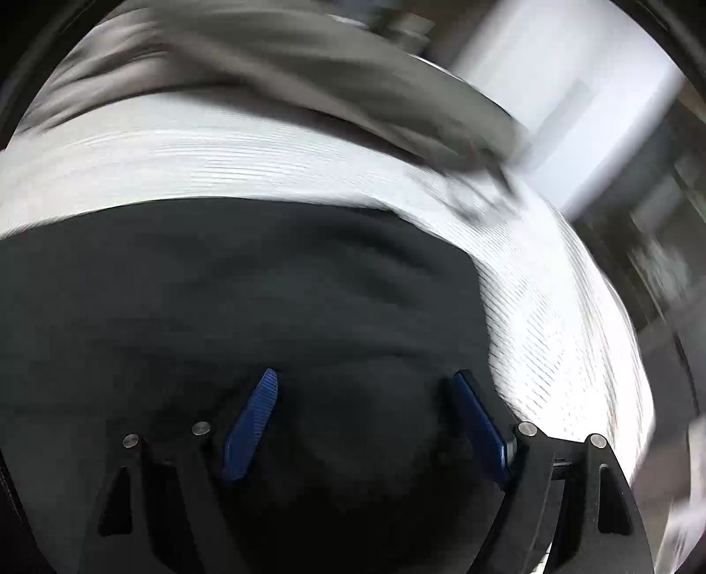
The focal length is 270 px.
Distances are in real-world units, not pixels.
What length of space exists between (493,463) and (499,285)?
21.4 centimetres

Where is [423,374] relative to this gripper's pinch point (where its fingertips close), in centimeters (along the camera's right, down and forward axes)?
(3.1, 0.3, 0.4)

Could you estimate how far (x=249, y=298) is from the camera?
12.8 centimetres

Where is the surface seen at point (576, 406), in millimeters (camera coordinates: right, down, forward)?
(213, 108, 188)

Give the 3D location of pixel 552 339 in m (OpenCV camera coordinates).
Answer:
(0.200, 0.044, 0.230)

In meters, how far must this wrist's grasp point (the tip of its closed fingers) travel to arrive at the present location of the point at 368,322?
0.027

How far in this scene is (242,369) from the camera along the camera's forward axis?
0.107 m

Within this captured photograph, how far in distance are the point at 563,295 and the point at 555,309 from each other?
52 mm

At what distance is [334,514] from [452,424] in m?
0.069

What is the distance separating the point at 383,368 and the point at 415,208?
19.5cm

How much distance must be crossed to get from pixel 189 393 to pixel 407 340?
11.0 cm

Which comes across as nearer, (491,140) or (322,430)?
(322,430)

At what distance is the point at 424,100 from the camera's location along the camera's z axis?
298 mm

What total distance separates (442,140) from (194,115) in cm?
35.3

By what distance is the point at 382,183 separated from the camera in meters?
0.280

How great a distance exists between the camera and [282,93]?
0.950 feet

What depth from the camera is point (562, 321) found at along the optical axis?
0.846ft

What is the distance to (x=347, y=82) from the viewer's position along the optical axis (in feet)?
0.884

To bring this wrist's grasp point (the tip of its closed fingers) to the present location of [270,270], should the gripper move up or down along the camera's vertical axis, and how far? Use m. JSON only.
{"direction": "up", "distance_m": 0.051}

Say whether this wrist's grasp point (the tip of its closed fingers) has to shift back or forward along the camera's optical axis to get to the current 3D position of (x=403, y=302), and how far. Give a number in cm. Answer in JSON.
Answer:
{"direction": "forward", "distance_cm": 3.0}

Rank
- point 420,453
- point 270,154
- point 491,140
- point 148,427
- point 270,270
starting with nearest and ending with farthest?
point 148,427 < point 420,453 < point 270,270 < point 270,154 < point 491,140

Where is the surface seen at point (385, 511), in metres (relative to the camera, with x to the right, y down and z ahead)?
(0.010, 0.084, 0.082)

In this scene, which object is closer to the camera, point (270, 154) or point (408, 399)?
point (408, 399)

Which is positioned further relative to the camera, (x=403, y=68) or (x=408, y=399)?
(x=403, y=68)

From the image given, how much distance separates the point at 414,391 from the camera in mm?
125

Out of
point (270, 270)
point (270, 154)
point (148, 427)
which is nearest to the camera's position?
point (148, 427)

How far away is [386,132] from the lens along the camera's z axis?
1.081 ft
